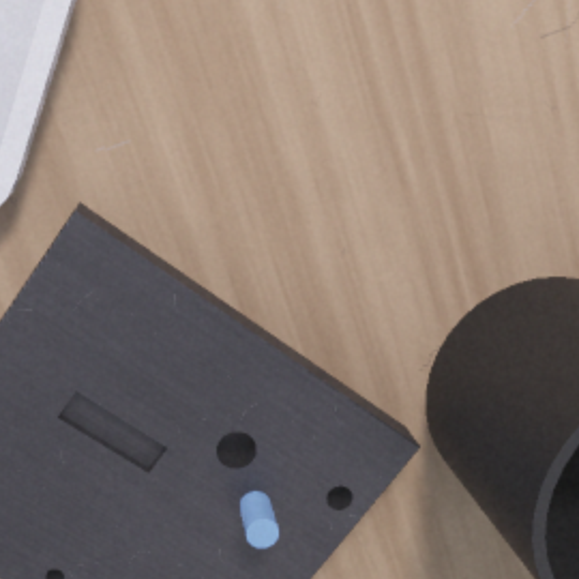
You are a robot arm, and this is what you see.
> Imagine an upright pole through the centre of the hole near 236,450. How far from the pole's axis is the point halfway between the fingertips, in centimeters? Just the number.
3.0
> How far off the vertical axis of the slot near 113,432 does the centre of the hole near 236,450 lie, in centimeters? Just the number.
3.6
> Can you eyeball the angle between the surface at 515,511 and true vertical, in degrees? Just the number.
0
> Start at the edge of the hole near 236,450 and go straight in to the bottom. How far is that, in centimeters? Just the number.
1.2
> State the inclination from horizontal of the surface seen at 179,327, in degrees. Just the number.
0
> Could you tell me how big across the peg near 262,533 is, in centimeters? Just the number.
0.9
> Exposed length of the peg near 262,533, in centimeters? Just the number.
1.7
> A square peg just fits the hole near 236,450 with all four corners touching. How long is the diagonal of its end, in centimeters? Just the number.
1.2
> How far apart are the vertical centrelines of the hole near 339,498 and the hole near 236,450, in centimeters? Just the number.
3.5
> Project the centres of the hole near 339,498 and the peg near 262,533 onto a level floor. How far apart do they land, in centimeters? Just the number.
2.5
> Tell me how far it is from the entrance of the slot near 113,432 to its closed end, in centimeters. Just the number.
0.4
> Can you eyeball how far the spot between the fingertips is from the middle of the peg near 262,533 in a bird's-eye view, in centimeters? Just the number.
4.0
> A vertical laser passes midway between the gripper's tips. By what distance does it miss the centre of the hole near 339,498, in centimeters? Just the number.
6.3
